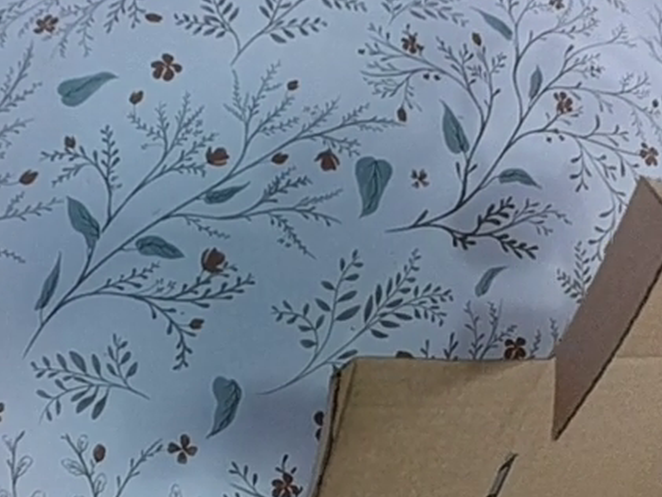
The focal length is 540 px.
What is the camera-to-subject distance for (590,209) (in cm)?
30.0

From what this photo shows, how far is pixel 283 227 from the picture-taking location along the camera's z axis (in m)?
0.257

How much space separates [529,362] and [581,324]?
19 millimetres

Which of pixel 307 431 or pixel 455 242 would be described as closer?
pixel 307 431

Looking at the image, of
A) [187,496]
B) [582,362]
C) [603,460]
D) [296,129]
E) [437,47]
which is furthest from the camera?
[437,47]

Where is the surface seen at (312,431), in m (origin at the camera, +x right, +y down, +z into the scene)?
(-0.008, 0.084, 0.236)

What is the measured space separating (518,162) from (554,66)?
0.284 ft

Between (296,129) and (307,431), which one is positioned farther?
(296,129)

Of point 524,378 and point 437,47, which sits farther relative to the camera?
point 437,47

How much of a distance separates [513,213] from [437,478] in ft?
0.579

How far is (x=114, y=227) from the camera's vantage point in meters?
0.240

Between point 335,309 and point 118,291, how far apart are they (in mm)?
102

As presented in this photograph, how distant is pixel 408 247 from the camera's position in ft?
0.879

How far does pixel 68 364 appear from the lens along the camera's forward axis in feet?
0.721

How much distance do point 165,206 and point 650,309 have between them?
0.208 m

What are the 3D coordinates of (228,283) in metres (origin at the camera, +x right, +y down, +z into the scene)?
(-0.047, 0.016, 0.245)

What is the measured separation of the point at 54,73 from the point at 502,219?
257 millimetres

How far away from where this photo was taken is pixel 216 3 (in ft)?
0.931

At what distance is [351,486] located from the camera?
14.3 centimetres

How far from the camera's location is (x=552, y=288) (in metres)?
0.281

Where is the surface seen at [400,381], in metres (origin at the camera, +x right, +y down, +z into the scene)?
(0.018, 0.034, 0.134)

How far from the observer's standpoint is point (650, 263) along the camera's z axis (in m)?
0.105

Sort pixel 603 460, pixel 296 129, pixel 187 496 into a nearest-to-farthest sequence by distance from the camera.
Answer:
pixel 603 460, pixel 187 496, pixel 296 129
